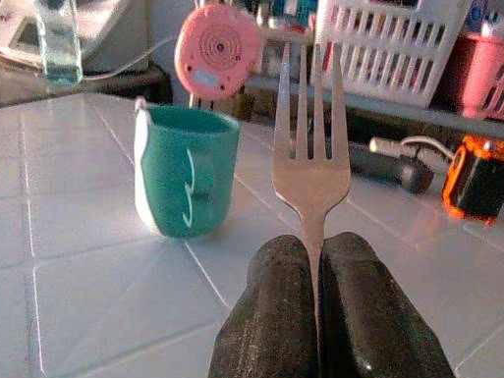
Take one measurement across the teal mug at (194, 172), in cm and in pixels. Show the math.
Actual size ≈ 7.3 cm
Opposite edges: (135, 164), (232, 178)
Size in the image = sqrt((232 - 135)^2 + (178 - 164)^2) = 98 px
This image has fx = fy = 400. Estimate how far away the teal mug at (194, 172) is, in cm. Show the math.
Distance = focal length * actual size / size in the image = 400 * 7.3 / 98 = 29.8 cm
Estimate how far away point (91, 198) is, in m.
0.369
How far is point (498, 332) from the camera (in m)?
0.298
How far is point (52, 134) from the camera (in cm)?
51.9
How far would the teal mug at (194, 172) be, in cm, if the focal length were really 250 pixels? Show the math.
Distance = focal length * actual size / size in the image = 250 * 7.3 / 98 = 18.6 cm
